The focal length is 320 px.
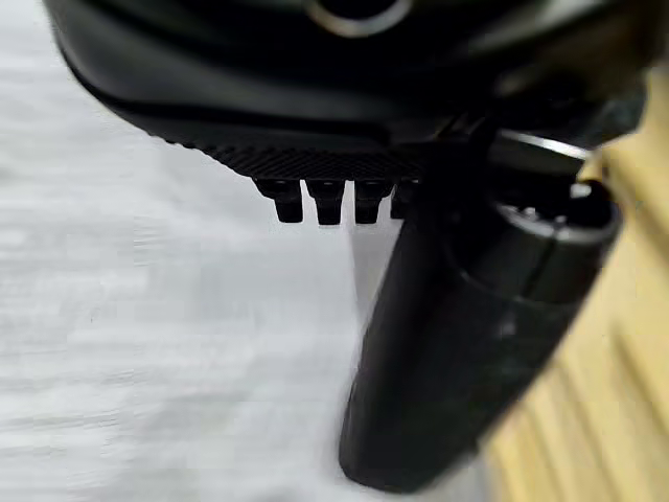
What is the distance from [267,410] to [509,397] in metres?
0.602

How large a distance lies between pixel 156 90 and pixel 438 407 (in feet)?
0.268

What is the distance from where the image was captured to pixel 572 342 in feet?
1.132

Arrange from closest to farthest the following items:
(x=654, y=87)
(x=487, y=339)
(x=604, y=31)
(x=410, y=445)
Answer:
(x=604, y=31) → (x=487, y=339) → (x=410, y=445) → (x=654, y=87)

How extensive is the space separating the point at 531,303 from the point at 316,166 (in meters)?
0.055

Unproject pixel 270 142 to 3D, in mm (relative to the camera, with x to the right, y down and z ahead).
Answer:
(-16, -24, 61)

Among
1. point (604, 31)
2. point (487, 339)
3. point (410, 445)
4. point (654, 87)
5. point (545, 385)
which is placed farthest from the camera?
point (545, 385)

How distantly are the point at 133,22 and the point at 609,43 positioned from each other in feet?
0.199

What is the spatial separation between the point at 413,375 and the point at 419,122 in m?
0.051

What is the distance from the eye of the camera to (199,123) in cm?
5.5

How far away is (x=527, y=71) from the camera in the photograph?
0.043 metres

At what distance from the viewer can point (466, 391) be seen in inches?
2.65

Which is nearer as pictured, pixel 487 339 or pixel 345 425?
pixel 487 339

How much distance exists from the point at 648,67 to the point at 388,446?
0.093m

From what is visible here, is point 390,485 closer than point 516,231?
No

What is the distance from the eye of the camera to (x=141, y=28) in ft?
0.134

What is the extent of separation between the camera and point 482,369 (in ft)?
0.206

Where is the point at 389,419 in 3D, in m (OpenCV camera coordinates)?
(0.010, 0.040, 0.082)

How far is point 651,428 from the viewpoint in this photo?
0.853ft

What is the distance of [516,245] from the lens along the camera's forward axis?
47 mm

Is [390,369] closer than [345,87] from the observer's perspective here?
No

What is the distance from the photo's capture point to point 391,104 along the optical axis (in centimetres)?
4.9

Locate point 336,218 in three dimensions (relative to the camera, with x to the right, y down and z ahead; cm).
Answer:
(-0.7, -2.2, 15.2)
